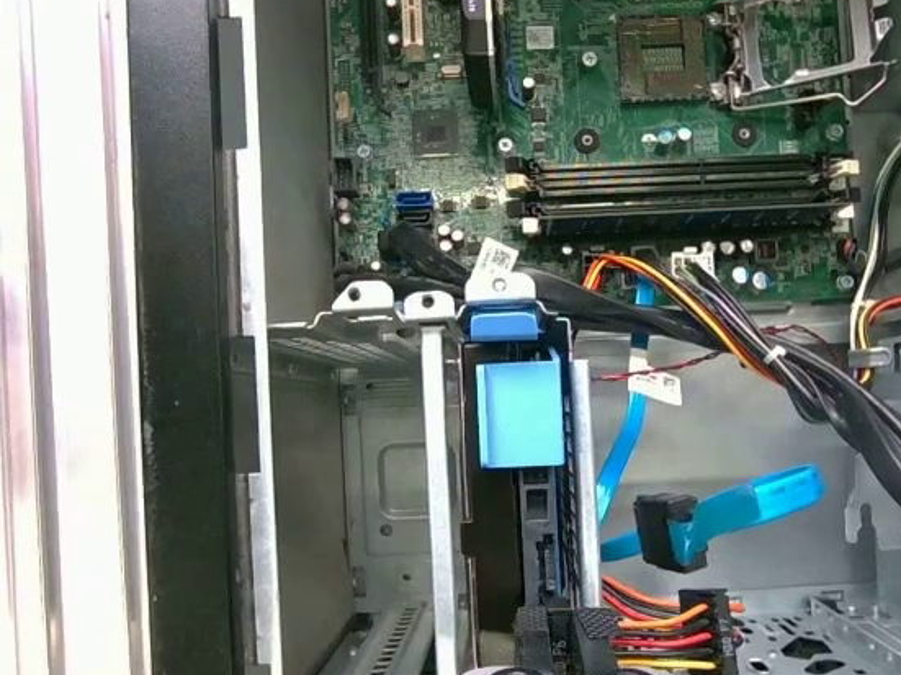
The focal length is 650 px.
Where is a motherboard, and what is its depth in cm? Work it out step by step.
Location: (558, 123)
Edges: (332, 145), (847, 145)
Apparent size = 847 - 332 = 515 px
True size ≈ 24.3 cm
Depth = focal length * true size / apparent size = 650 * 24.3 / 515 = 30.7 cm
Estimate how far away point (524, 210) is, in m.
0.286
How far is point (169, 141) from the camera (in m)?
0.145
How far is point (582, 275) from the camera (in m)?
0.283
